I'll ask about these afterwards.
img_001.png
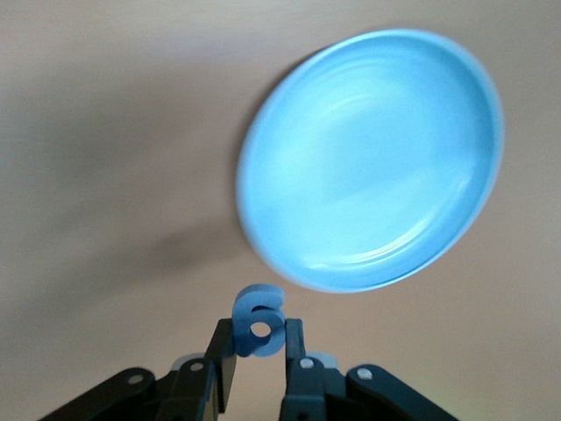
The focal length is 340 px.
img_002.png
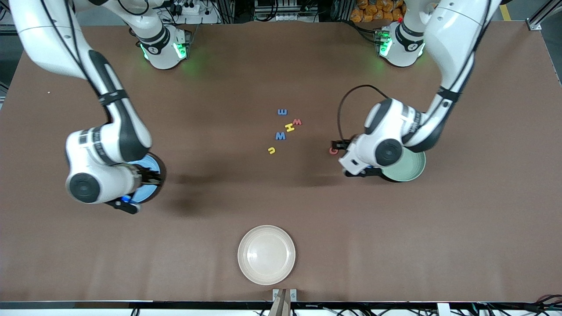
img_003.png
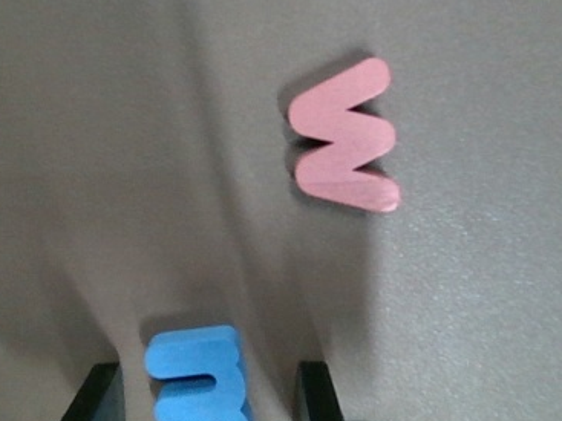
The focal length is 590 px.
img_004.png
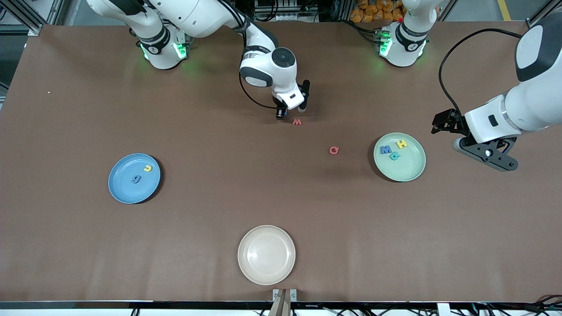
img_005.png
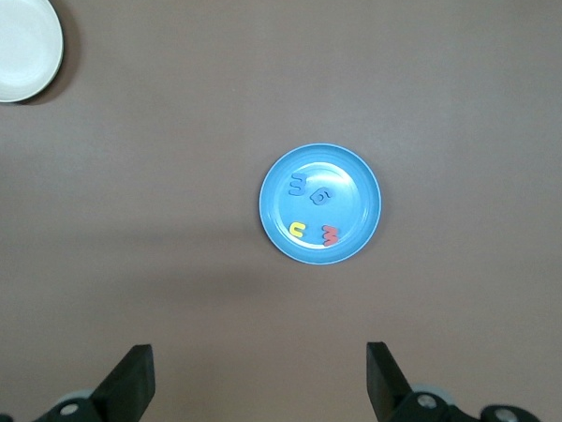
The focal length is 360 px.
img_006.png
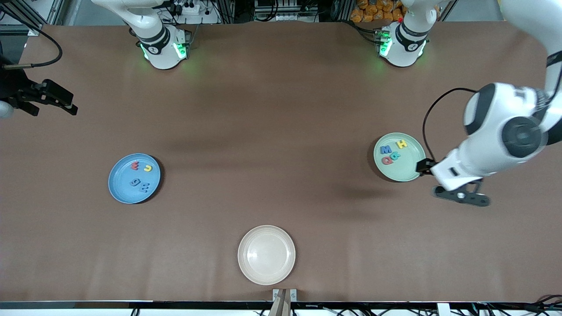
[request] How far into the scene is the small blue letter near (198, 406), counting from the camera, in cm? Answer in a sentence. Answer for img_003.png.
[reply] That's 15.5 centimetres.
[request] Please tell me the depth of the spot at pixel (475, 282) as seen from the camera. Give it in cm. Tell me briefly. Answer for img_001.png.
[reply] Depth: 35.2 centimetres.
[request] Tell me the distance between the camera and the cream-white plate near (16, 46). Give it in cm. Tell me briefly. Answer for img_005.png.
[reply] Around 60.8 centimetres.
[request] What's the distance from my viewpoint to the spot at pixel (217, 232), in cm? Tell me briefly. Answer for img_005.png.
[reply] 62.4 centimetres.
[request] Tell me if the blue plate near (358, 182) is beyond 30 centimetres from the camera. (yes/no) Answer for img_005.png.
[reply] Yes
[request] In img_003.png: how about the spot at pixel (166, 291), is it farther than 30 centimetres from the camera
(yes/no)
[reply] No
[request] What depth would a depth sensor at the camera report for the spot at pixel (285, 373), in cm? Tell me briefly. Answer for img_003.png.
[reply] Depth: 16.1 centimetres.
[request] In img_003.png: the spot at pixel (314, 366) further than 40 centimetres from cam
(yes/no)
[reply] No
